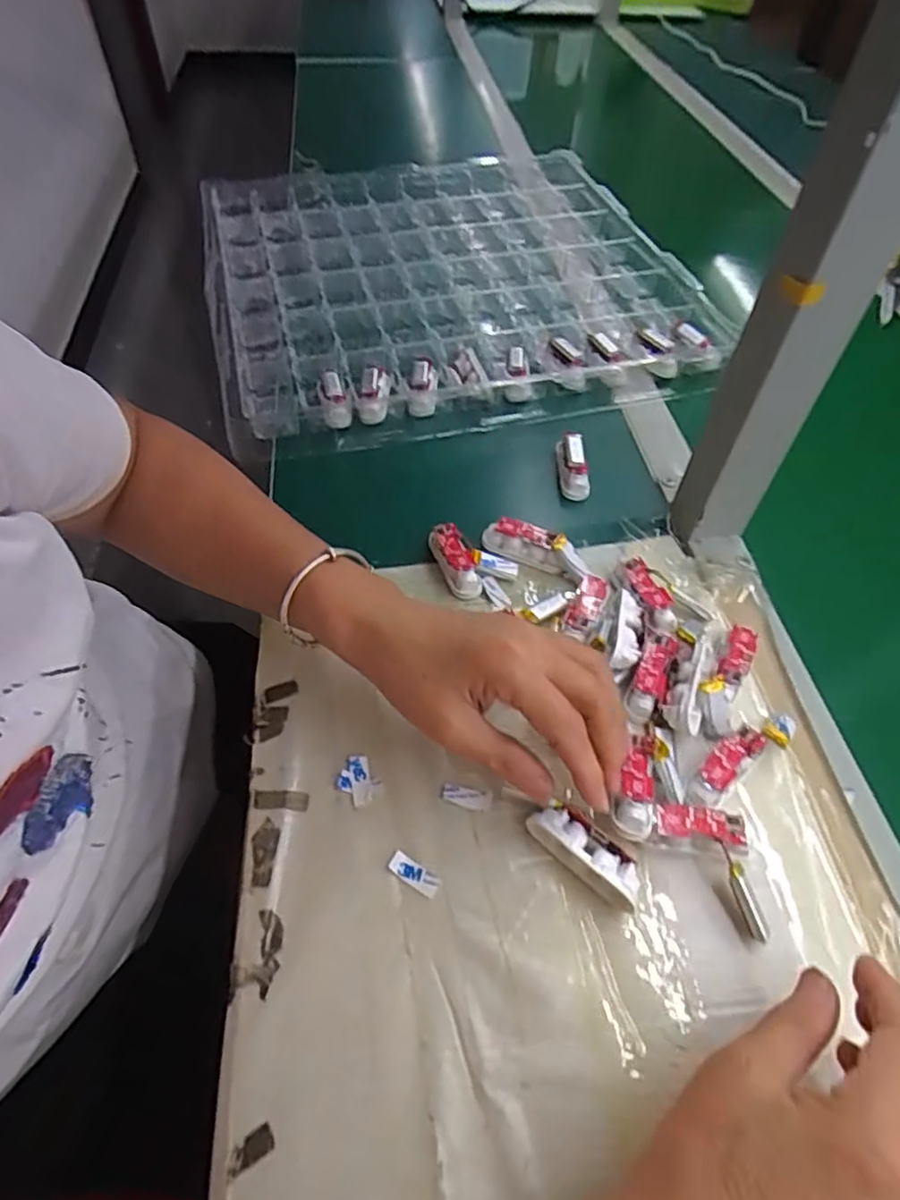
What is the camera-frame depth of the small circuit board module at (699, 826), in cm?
33.2
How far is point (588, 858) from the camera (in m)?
0.315
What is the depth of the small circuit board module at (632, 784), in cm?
33.4
